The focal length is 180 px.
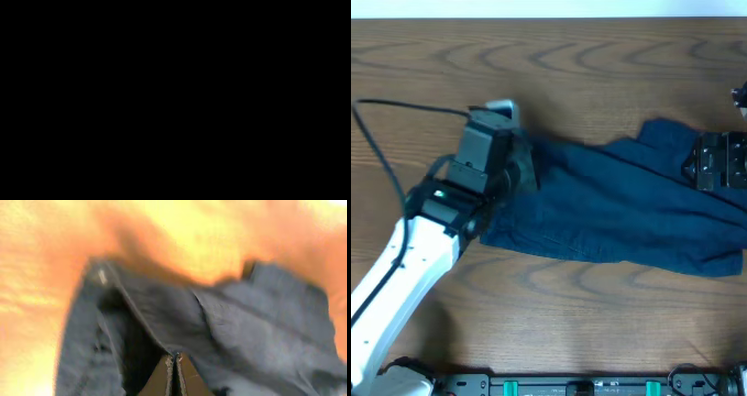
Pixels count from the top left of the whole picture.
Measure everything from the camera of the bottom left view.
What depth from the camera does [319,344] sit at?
1.200 ft

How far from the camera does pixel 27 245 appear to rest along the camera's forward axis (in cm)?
23.7

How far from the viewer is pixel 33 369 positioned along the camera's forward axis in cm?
20.9

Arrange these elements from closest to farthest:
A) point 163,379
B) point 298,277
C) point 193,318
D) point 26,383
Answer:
1. point 163,379
2. point 26,383
3. point 193,318
4. point 298,277

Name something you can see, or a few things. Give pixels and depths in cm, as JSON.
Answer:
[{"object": "shorts", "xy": [260, 325], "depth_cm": 32.5}]

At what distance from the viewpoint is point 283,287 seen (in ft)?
1.163

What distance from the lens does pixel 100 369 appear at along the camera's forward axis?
0.751 feet

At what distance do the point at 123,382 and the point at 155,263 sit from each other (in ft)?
0.610

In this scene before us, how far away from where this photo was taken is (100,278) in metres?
0.253

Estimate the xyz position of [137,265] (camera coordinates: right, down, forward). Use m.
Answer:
(-0.060, -0.052, 0.284)

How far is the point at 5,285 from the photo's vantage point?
21.8cm

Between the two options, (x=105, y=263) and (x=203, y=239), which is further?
(x=203, y=239)

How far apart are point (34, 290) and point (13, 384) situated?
111 millimetres

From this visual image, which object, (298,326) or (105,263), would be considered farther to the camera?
(298,326)

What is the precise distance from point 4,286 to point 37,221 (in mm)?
101

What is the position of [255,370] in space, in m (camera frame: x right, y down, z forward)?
(0.138, 0.123, 0.301)

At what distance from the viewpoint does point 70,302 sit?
0.783ft

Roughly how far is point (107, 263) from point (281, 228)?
16.76 inches
